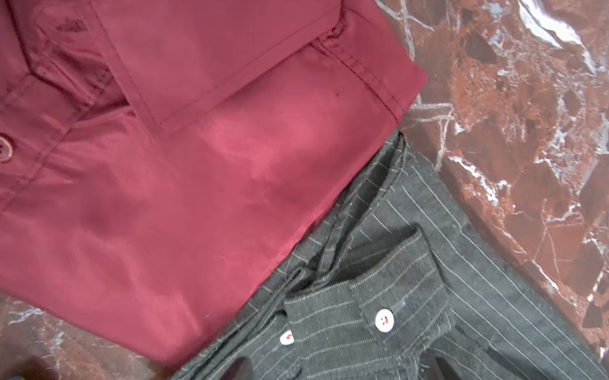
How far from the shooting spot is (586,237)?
237 millimetres

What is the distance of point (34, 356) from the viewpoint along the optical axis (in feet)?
0.656

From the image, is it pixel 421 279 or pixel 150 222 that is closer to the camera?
pixel 150 222

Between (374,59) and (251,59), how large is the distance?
63mm

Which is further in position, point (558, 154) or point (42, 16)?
point (558, 154)

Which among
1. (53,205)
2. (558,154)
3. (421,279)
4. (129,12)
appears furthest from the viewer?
(558,154)

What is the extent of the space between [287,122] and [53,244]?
0.126 meters

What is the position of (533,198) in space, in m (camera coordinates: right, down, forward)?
(0.184, 0.006, 0.224)

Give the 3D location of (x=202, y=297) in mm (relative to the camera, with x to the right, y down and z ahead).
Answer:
(-55, 56, 178)

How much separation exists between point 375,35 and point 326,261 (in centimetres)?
12.0

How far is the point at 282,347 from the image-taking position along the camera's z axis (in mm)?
190

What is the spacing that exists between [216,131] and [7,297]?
151mm

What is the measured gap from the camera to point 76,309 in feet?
0.568

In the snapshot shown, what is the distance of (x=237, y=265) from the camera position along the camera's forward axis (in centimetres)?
17.6

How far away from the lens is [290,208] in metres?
0.171

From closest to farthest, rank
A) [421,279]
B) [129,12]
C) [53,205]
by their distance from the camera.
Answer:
[129,12]
[53,205]
[421,279]

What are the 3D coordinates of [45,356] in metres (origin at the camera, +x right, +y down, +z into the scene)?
(-0.152, 0.093, 0.201)

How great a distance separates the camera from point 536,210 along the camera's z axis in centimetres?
22.7

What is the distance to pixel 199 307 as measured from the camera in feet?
0.586

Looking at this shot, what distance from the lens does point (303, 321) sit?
0.592ft

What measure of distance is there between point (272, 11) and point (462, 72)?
0.134 m

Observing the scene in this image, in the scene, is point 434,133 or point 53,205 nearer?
point 53,205

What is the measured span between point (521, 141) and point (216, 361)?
0.249 metres
